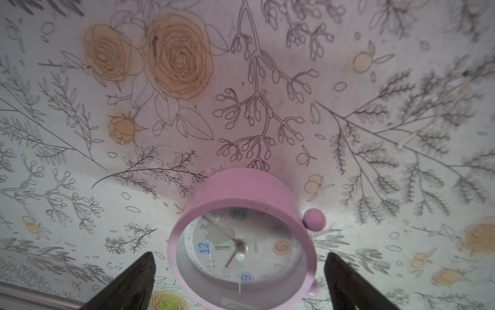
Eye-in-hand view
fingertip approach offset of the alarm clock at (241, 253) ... 0.008 metres.
